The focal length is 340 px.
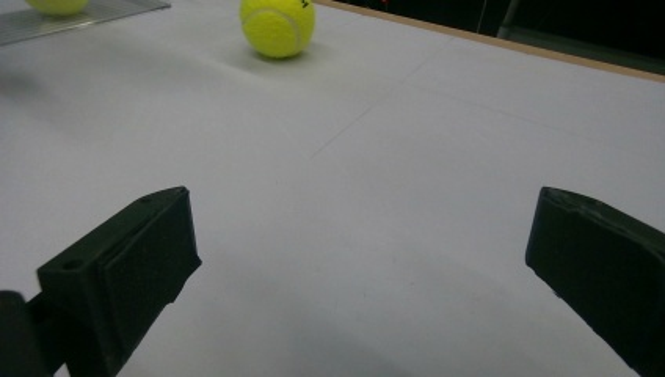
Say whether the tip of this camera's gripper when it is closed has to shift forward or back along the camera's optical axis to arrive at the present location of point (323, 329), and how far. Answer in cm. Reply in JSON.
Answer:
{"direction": "forward", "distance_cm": 1.9}

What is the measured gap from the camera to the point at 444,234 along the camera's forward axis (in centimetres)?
17.0

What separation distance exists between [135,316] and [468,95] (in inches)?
11.21

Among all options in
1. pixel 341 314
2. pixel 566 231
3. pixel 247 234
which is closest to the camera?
pixel 566 231

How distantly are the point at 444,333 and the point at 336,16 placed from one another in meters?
0.404

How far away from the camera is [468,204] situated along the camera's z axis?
187 millimetres

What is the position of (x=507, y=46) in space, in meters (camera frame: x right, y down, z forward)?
(0.205, -0.166, 0.396)

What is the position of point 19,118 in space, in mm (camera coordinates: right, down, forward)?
(-208, -46, 225)

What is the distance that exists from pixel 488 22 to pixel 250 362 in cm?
166.2

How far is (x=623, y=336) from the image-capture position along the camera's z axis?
0.069 m

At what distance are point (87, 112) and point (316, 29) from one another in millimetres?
249

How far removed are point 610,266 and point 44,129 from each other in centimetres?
29.0

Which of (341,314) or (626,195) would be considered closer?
(341,314)

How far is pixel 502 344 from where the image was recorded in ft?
0.428

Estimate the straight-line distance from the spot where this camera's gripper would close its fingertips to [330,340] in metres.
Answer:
0.054

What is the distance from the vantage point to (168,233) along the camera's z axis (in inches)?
2.95

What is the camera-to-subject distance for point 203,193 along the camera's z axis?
0.599 ft

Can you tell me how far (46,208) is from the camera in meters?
0.169

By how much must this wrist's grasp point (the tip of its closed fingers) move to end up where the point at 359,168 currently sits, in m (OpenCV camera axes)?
(0.008, -0.018, 0.093)

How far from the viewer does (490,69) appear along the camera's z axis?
324 mm

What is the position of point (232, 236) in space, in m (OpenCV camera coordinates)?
(-0.047, 0.023, 0.162)

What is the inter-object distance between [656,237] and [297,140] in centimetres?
18.3

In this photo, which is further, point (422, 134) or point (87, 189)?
point (422, 134)

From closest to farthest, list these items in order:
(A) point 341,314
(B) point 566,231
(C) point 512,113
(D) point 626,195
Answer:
(B) point 566,231
(A) point 341,314
(D) point 626,195
(C) point 512,113

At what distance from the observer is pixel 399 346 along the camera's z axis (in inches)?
5.05

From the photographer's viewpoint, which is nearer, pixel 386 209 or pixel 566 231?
pixel 566 231

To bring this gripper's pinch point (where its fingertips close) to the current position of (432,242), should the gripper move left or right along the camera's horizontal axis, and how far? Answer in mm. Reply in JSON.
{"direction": "right", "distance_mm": 40}
